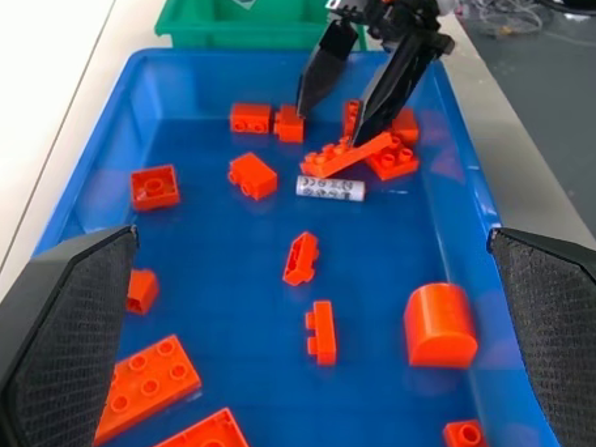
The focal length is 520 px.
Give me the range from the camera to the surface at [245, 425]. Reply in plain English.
From the lens, the surface at [245, 425] is about 23.8 centimetres away.
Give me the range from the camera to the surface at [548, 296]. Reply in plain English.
From the lens, the surface at [548, 296] is about 8.5 centimetres away.
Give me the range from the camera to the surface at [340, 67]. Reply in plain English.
From the lens, the surface at [340, 67] is about 35.2 centimetres away.
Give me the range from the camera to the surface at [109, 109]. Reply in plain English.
From the lens, the surface at [109, 109] is about 31.9 centimetres away.
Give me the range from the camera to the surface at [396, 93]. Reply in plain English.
From the lens, the surface at [396, 93] is about 31.5 centimetres away.
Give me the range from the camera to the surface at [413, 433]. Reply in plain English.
From the lens, the surface at [413, 433] is about 23.9 centimetres away.
